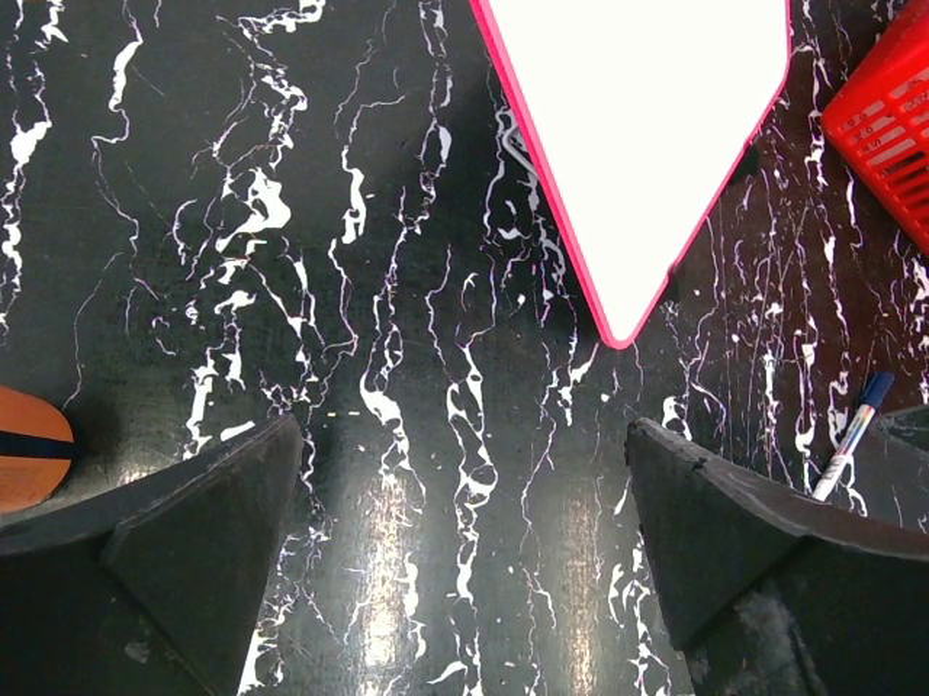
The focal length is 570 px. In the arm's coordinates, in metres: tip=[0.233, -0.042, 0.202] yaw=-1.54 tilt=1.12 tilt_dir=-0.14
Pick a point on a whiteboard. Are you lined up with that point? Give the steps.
Whiteboard: pixel (640, 100)
Going straight down, the gripper lands at: (347, 455)
Gap right in the image ≈ 0.141 m
Gap up in the image ≈ 0.204 m
Image right, in the arm's axes = (cos(yaw), sin(yaw)) = (cos(-1.54), sin(-1.54)) = (0.031, -1.000)
Image up, in the arm's axes = (-sin(yaw), cos(yaw)) = (1.000, 0.031)
Move = gap right × image right + gap up × image up = 0.141 × (0.031, -1.000) + 0.204 × (1.000, 0.031) = (0.208, -0.135) m
Target = tip + move = (0.233, -0.042) + (0.208, -0.135) = (0.441, -0.177) m
Length of the move = √(0.208² + (-0.135)²) = 0.248 m
Lined up (within 0.02 m)? 0.248 ≥ 0.02, so no
